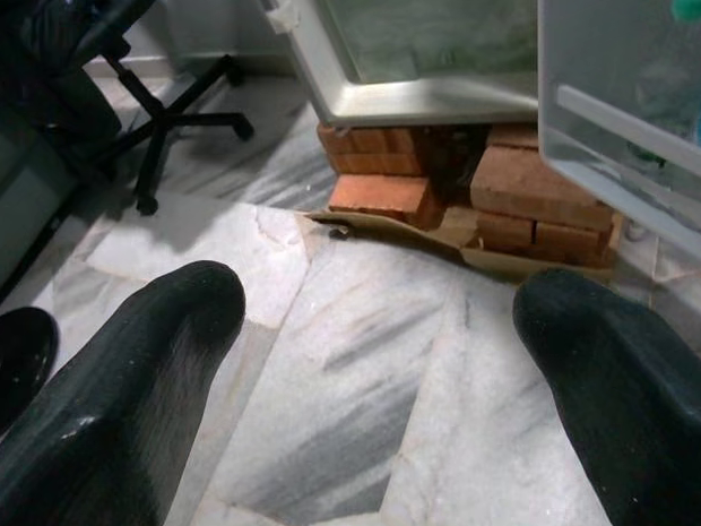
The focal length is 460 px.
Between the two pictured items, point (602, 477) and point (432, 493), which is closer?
point (602, 477)

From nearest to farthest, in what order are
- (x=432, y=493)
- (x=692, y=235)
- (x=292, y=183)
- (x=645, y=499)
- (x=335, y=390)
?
(x=645, y=499)
(x=692, y=235)
(x=432, y=493)
(x=335, y=390)
(x=292, y=183)

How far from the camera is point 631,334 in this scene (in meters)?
0.07

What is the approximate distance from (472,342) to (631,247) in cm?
33.7

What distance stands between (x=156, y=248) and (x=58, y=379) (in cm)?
131.2

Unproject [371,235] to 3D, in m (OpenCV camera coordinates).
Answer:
(0.046, -0.061, 1.030)

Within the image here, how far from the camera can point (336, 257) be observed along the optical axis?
1035mm

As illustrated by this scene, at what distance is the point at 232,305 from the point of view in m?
0.10

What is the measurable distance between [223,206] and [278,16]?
62.6cm

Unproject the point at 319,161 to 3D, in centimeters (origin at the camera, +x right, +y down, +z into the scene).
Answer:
(-8.1, -26.7, 121.2)

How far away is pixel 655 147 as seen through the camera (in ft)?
1.54

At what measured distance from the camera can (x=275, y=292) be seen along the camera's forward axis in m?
1.04

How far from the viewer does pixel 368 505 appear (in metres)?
0.76

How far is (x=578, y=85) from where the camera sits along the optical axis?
51.9 cm

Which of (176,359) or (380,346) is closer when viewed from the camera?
(176,359)

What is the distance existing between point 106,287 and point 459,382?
0.98 m

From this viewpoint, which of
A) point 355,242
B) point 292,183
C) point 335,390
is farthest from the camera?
point 292,183

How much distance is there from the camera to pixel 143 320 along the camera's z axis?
7.1 centimetres

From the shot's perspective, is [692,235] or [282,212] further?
[282,212]

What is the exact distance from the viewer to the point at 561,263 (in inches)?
31.84

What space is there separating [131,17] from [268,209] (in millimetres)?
537

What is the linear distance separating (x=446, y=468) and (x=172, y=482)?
758mm

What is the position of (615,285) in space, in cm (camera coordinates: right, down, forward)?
(46.7, 4.0, 81.2)
